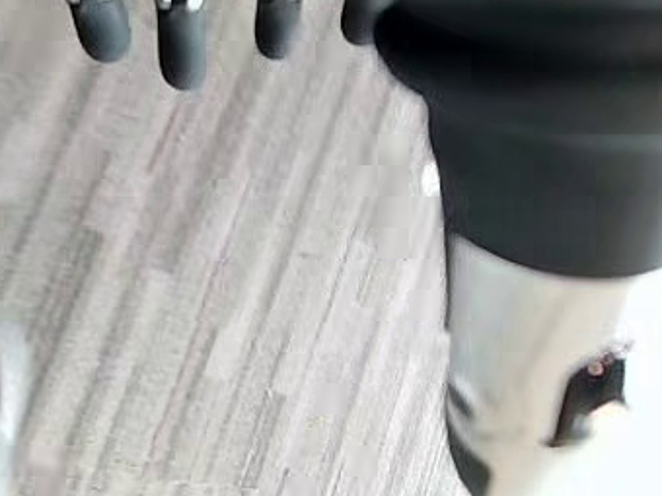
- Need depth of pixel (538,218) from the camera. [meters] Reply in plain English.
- From where the picture was taken, pixel (538,218) is about 0.075 meters away.
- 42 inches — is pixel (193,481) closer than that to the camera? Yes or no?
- Yes.
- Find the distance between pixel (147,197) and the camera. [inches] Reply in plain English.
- Pixel (147,197) appears at a camera distance of 26.1 inches.
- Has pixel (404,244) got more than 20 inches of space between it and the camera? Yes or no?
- Yes.
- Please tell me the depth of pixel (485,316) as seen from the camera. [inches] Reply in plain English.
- Pixel (485,316) sits 3.7 inches from the camera.
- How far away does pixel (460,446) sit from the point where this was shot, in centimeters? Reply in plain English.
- Pixel (460,446) sits 12.2 centimeters from the camera.
